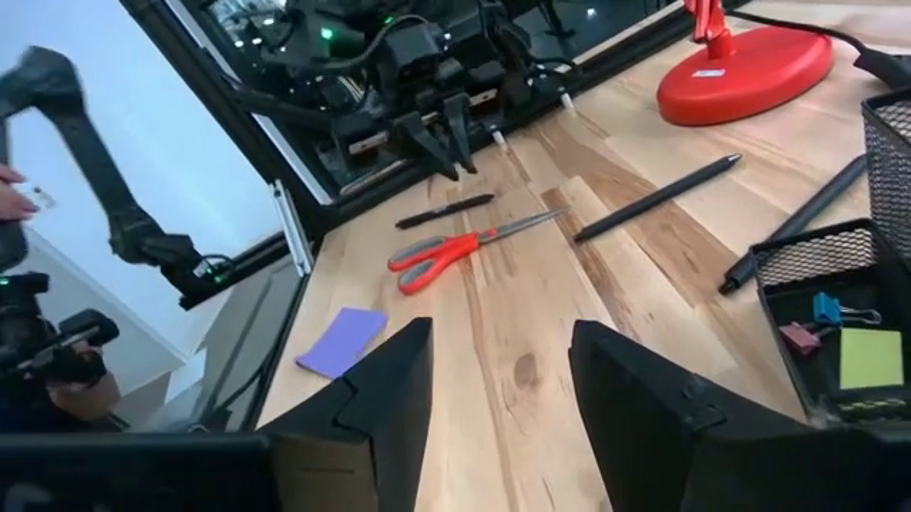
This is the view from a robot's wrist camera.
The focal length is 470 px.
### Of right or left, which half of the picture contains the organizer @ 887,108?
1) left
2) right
2)

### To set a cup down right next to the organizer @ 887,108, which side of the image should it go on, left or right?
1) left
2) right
2)

